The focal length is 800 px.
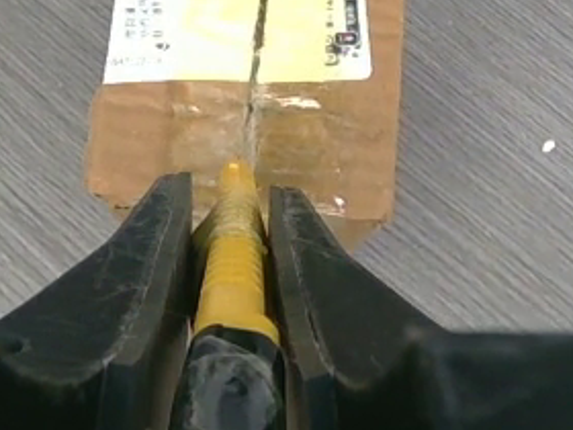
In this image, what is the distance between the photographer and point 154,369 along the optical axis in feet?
0.258

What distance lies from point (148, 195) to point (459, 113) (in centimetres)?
20.1

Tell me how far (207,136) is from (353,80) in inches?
1.67

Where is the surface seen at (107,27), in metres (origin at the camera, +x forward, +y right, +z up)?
(0.308, -0.071, 0.074)

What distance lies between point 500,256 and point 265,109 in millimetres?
140

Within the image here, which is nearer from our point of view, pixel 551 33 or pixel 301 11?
pixel 301 11

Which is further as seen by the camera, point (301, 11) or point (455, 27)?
point (455, 27)

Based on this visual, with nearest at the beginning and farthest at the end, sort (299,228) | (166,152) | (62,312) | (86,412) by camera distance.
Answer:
(86,412) < (62,312) < (299,228) < (166,152)

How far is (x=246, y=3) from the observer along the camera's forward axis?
0.711ft

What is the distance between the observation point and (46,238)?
0.992 ft

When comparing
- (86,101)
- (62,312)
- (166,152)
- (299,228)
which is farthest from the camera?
(86,101)

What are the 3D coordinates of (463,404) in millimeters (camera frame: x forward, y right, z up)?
(34, 7, -8)

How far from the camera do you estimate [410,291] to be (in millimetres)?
309

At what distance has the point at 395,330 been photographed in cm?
8.4

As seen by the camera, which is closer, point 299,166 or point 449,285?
point 299,166

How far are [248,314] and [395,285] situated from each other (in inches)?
8.57

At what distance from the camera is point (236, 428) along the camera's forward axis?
0.083 metres

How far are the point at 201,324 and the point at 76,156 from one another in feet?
0.733

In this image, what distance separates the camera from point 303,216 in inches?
4.99

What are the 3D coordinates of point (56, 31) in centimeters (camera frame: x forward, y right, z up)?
(30.7, -9.1, 7.2)

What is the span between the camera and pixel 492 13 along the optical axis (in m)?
0.317

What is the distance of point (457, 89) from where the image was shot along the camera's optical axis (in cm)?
31.4

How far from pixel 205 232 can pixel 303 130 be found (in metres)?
0.083
